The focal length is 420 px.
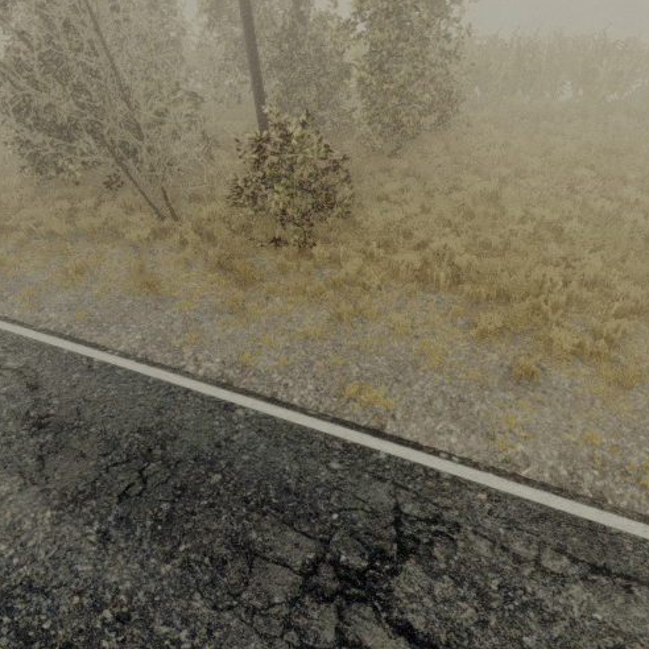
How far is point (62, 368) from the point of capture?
732cm

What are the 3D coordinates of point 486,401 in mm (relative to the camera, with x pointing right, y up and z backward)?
(2399, -1133, -6250)

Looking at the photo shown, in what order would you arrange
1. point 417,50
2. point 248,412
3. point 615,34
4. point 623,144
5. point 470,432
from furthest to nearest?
point 615,34, point 623,144, point 417,50, point 248,412, point 470,432

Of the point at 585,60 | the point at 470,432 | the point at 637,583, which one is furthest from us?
the point at 585,60

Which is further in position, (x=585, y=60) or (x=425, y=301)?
(x=585, y=60)

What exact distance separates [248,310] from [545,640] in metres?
6.21

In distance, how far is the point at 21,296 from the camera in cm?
920

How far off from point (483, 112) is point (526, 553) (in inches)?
519

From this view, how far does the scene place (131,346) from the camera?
7747mm

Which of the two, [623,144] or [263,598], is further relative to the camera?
[623,144]

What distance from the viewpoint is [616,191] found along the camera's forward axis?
9.92 m

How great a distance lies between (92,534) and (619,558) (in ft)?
19.7

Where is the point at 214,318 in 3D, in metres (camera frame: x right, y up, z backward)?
(-2.10, 0.12, -8.10)

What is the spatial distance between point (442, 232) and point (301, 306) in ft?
11.6

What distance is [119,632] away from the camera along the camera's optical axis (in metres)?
4.50

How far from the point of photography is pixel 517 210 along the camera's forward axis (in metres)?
9.18

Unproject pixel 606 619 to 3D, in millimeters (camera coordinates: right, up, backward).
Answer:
(2766, -2883, -4186)

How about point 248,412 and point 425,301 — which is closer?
point 248,412

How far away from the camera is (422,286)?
8.23 metres

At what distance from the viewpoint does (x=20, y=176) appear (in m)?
13.5

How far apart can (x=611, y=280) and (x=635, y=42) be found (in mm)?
12830

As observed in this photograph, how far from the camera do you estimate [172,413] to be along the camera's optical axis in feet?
21.1

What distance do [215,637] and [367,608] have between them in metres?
1.56
